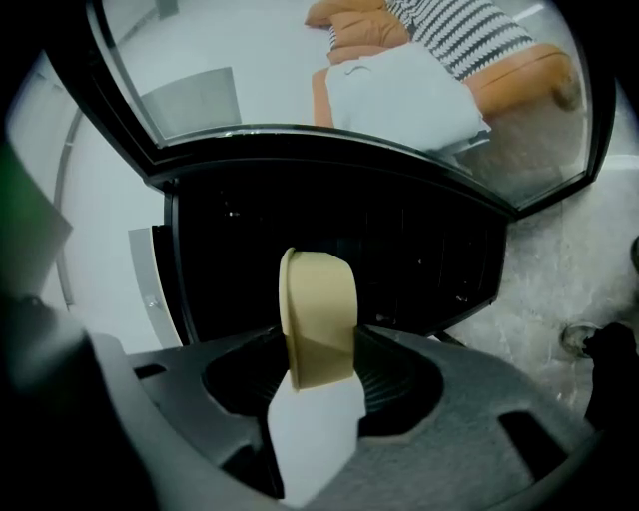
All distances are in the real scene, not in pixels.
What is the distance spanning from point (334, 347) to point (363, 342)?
19 mm

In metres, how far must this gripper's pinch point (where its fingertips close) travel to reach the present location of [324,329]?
0.023

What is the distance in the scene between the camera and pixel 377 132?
22.7 centimetres

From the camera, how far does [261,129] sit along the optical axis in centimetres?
13.2

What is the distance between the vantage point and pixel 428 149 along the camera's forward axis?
0.639 ft

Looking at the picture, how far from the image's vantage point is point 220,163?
144mm

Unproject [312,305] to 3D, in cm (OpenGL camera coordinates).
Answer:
(-0.5, -3.2, -8.8)

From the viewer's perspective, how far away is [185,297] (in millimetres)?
195

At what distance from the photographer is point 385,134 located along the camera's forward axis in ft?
0.721

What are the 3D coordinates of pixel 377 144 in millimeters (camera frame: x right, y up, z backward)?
(72, 138, -160)

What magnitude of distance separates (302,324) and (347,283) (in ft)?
0.127

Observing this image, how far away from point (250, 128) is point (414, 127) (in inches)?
10.17

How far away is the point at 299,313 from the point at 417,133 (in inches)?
12.51

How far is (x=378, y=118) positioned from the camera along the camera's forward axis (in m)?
0.216

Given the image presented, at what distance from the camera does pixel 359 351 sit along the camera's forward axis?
0.085m

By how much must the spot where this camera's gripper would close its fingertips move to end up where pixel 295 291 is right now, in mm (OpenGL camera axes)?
(-9, 30, 19)

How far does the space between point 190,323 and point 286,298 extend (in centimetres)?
25.5

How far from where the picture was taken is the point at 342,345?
0.088 m

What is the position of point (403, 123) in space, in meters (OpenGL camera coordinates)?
(0.145, 0.228, -0.195)
